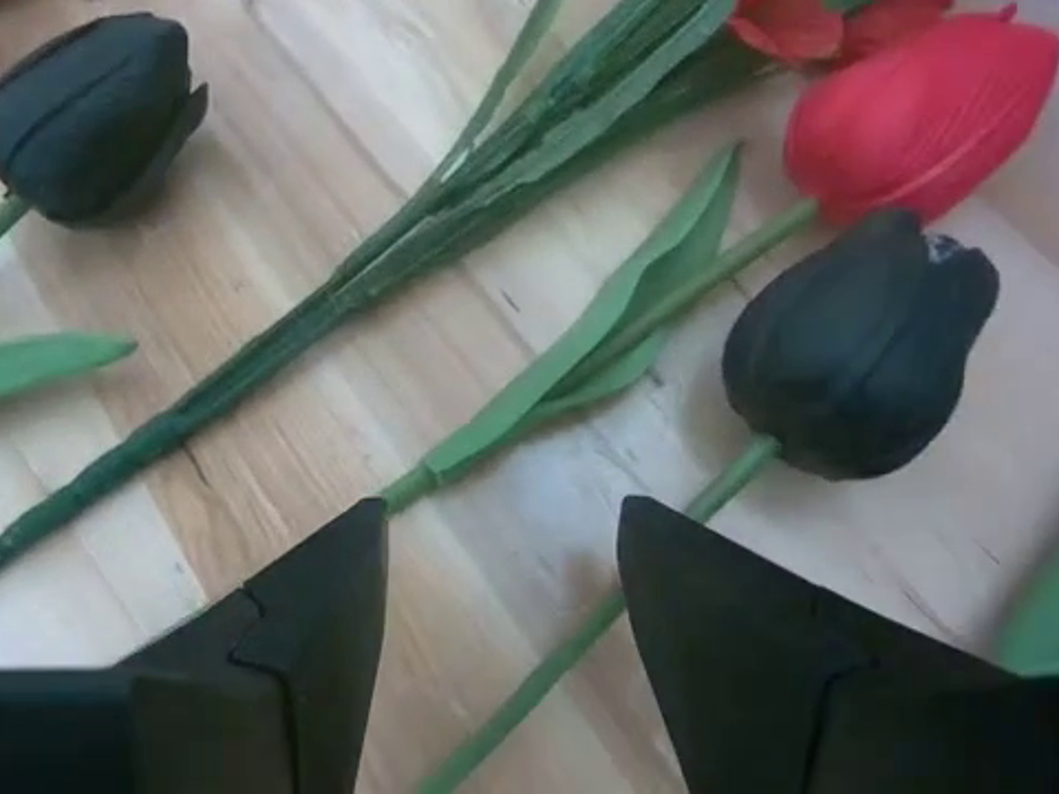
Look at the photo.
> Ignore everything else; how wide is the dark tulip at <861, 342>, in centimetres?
roughly 4.2cm
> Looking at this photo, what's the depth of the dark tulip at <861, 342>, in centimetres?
roughly 10.8cm
